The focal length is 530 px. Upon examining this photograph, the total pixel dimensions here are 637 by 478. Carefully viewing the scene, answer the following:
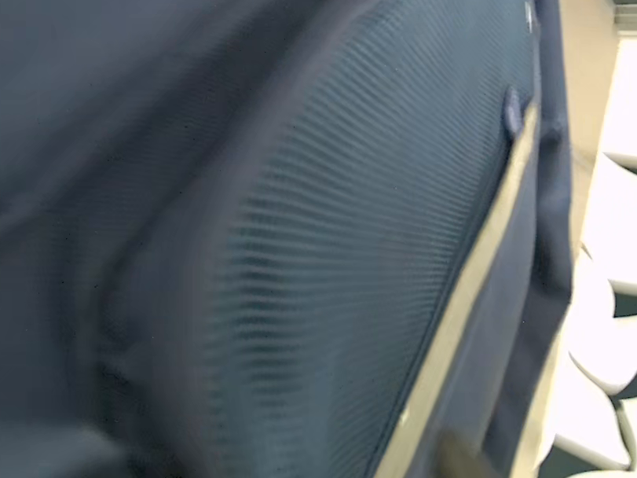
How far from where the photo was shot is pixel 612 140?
65.7 centimetres

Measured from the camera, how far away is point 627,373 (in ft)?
2.095

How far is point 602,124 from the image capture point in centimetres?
65.2

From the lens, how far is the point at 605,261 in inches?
25.83

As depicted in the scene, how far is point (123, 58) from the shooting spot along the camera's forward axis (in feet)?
0.247

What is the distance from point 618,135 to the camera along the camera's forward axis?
2.140ft

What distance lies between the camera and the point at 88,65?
7.2 cm

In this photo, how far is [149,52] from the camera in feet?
0.257
